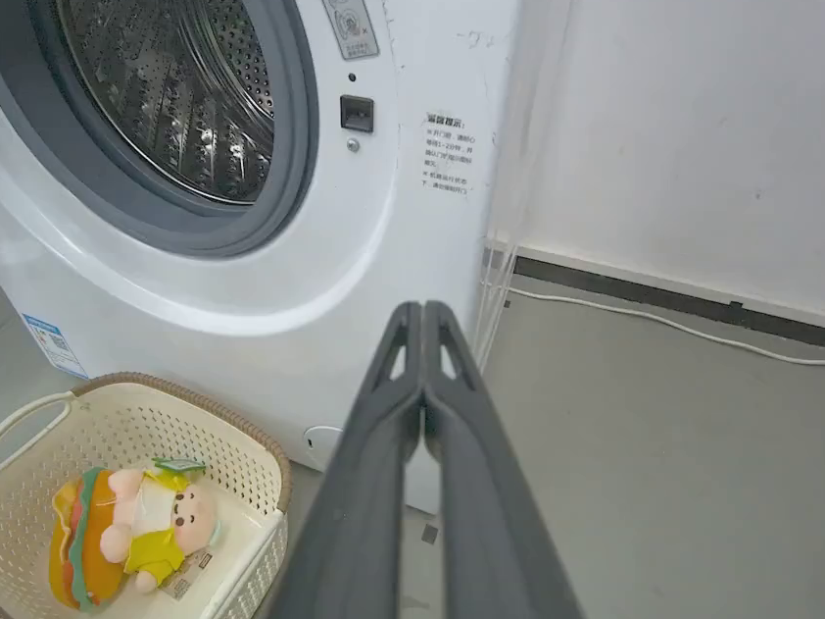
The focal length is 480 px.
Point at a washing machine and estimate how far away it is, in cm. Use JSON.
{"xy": [232, 256], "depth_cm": 44.8}
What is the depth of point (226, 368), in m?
0.524
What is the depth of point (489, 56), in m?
0.249
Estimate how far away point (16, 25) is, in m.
0.412
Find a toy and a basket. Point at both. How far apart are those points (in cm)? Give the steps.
Toy: pixel (163, 529), depth ≈ 49.7 cm
Basket: pixel (132, 418), depth ≈ 58.1 cm
Difference across the image ≈ 12.3 cm
Depth difference = 58.1 - 49.7 = 8.4 cm
Total distance = sqrt(difference across the image^2 + depth difference^2) = sqrt(12.3^2 + 8.4^2) = 14.9 cm
